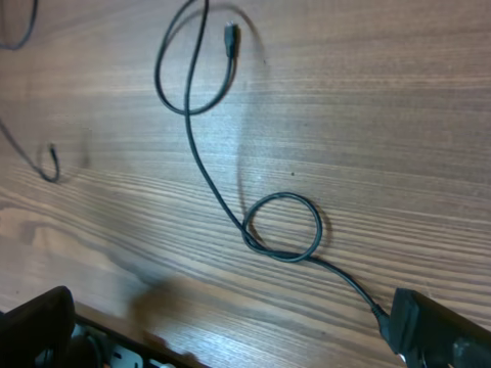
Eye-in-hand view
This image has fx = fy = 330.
<question>How much left-right adjustment before the fingers are lined up with the plug at (231, 32)?</question>
<answer>1.1 centimeters to the left</answer>
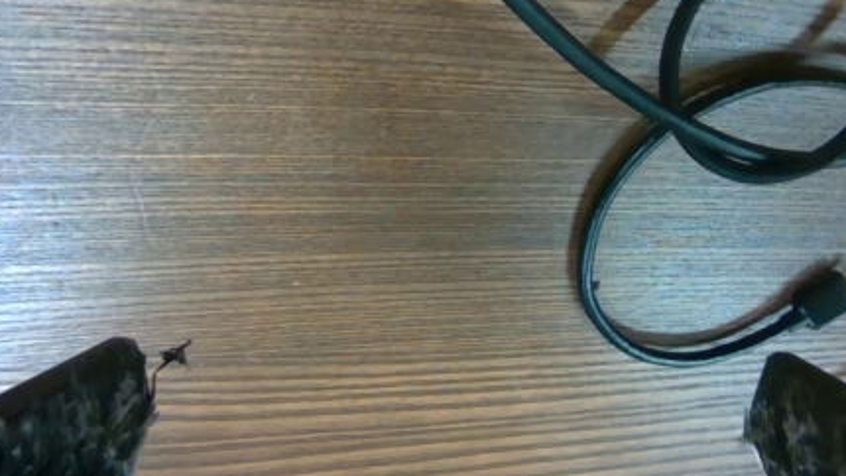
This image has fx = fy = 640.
<question>How much left-right adjustment before the fingers are lined up with the plug at (833, 292)?</question>
<answer>14.5 centimeters to the right</answer>
